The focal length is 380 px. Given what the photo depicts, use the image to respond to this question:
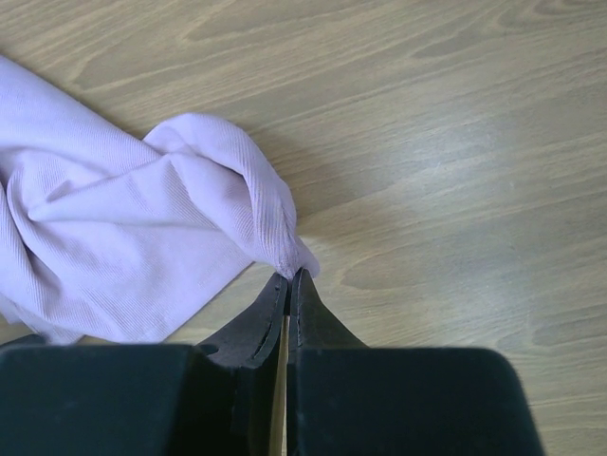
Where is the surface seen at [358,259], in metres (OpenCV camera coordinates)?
(0.039, 0.021, 0.276)

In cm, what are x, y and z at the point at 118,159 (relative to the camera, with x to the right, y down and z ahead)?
(-13.8, -5.3, 27.5)

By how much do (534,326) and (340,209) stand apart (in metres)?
0.156

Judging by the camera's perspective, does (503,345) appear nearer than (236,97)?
Yes

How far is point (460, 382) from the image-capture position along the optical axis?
1.24 inches

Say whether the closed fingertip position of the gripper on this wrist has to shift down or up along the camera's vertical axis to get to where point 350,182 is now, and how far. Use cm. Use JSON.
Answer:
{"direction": "up", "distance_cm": 5.4}

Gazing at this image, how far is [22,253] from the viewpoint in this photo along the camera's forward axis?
296 mm

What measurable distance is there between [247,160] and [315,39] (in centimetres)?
12.1

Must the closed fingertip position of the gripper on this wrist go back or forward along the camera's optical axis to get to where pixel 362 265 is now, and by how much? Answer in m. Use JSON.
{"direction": "forward", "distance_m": 0.126}

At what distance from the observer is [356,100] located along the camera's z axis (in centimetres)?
26.8

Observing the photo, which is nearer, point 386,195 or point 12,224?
point 386,195

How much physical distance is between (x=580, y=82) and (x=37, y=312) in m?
0.427

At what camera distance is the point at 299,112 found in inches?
10.88

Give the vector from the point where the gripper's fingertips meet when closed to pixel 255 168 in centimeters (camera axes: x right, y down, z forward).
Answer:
(-2.2, -5.3, 5.8)

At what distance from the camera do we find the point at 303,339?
0.080 meters

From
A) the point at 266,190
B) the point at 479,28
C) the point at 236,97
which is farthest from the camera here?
the point at 236,97

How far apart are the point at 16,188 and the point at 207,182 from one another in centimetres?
18.1

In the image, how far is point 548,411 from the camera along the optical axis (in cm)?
25.7

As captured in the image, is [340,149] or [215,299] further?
[215,299]

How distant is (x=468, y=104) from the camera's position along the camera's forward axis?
0.832ft

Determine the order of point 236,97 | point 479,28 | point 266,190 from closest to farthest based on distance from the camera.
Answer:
point 266,190, point 479,28, point 236,97

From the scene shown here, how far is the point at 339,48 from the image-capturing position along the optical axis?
26.8 cm

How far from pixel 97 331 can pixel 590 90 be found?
0.394 meters

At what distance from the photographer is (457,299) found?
26.4 centimetres

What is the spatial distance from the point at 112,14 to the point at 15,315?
10.57 inches

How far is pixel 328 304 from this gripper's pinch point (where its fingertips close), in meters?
0.140

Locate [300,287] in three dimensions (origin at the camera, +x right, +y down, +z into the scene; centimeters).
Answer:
(-0.2, 1.8, 11.9)
